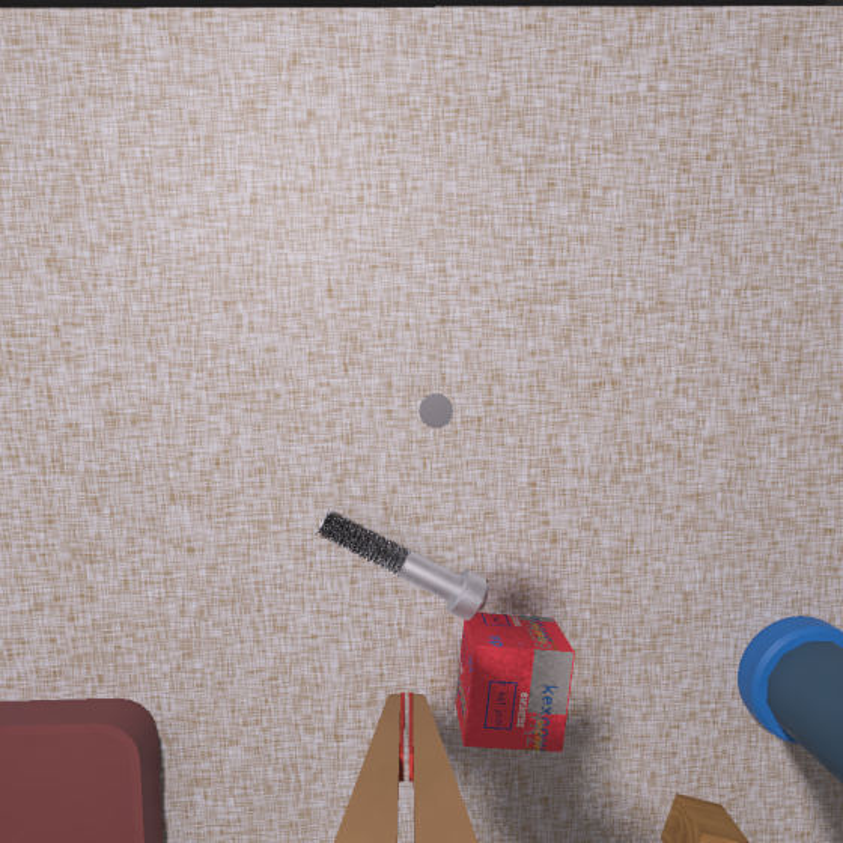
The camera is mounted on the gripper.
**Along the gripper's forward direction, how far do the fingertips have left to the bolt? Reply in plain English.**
To be level with the bolt, the gripper must still advance 0.22 metres.

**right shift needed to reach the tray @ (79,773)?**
No

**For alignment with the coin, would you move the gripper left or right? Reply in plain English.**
To reach the coin, the hand has to go right.

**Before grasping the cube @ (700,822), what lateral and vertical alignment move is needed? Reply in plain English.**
Lining up the fingers on the cube @ (700,822) means moving them 0.21 metres to the right and 0.23 metres down.

